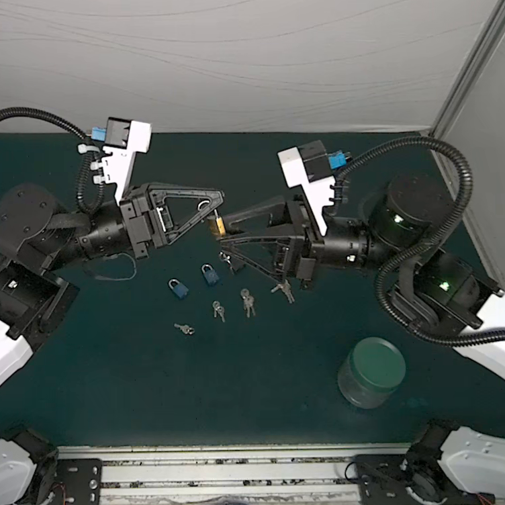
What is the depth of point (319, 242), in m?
0.496
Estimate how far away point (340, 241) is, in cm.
51.9
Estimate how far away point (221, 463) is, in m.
0.787
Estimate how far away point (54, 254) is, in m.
0.492
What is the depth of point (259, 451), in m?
0.798
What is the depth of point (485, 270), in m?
1.013
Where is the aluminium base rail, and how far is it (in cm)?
(135, 481), 76.4 cm
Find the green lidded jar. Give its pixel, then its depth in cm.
(375, 369), 76.7 cm
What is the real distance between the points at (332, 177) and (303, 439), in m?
0.527
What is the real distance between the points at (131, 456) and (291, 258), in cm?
50.6
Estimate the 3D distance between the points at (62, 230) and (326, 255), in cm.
27.2
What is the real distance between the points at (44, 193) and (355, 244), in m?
0.322
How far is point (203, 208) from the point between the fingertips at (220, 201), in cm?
2.0
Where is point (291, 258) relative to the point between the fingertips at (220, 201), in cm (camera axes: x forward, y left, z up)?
-3.3, -7.1, -5.7
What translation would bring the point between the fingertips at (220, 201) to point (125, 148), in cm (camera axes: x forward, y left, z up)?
-2.4, 10.1, 5.7
